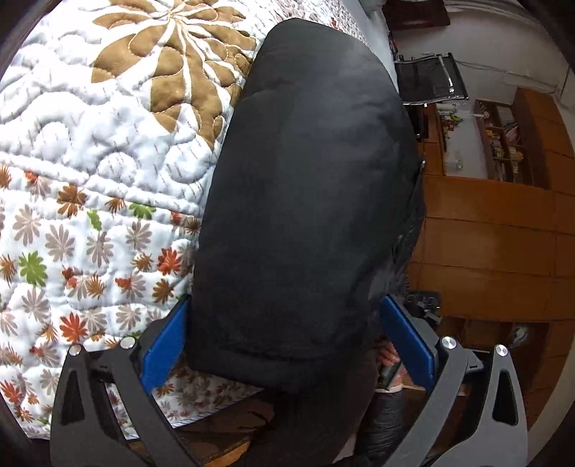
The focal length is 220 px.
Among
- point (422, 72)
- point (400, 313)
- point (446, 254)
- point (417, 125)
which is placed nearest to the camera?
point (400, 313)

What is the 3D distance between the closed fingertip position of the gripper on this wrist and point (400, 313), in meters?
0.066

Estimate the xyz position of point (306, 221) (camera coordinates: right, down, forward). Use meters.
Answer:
(0.008, -0.007, 0.097)

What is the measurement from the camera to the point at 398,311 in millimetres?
97

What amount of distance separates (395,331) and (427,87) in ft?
5.169

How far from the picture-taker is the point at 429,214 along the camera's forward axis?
1.590 m

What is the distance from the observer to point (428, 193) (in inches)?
61.83

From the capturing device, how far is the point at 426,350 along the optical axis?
2.68 inches

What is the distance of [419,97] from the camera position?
1006 millimetres

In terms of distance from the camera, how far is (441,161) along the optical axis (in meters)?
1.461

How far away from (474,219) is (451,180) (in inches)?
15.43

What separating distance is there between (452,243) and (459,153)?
1181 millimetres

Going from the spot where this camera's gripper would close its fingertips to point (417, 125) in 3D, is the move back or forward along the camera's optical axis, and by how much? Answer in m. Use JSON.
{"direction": "forward", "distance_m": 1.149}

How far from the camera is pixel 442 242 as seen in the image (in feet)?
5.111

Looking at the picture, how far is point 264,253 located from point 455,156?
274.4 centimetres

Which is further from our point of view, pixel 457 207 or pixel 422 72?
pixel 457 207

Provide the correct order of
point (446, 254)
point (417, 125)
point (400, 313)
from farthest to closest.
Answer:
point (446, 254), point (417, 125), point (400, 313)

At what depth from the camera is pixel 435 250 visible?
1.595 metres

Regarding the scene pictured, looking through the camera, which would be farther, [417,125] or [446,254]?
[446,254]

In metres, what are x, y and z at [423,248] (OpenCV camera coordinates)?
(1.161, 0.095, 1.648)

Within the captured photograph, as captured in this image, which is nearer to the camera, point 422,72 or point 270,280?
point 270,280

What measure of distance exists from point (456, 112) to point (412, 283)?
6.750 ft

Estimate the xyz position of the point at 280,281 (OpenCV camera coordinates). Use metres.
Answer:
(-0.004, 0.019, 0.096)

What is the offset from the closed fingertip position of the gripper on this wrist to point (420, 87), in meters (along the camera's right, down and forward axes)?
(0.854, -1.012, 0.865)

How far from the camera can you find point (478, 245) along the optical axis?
1365 millimetres

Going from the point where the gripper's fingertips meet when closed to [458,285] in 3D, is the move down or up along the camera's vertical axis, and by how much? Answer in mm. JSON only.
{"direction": "down", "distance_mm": 380}

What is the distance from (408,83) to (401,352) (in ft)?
5.314
